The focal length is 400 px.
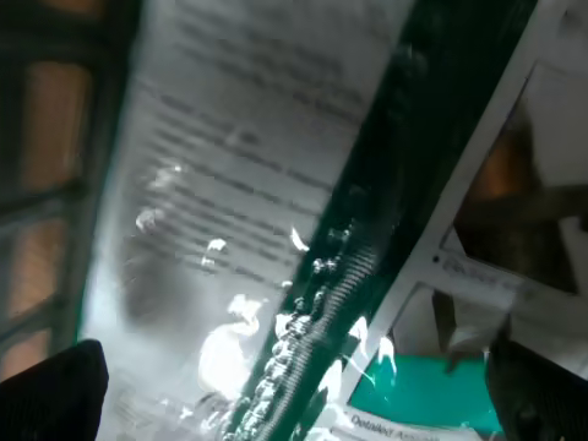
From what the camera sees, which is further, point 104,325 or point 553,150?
point 104,325

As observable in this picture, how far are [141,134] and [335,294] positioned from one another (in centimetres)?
5.7

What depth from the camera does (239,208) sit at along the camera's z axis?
0.295 ft

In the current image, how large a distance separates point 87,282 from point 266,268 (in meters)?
0.051

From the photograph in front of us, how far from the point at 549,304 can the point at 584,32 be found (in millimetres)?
55

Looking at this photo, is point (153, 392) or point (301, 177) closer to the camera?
point (301, 177)

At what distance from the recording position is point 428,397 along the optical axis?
0.322 ft

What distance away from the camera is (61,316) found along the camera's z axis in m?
0.109

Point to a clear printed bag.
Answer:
(232, 208)

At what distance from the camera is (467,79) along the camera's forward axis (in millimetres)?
74

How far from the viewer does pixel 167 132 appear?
8.8 cm

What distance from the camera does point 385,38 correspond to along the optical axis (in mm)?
74

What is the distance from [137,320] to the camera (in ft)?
0.349

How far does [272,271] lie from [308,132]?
0.033 m

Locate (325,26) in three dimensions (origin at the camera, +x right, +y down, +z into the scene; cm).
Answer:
(0.6, -3.7, 7.5)

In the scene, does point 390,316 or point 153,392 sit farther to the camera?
point 153,392

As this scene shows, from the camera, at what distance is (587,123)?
74 millimetres

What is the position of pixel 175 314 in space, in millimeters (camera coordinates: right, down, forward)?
(-31, 24, 103)
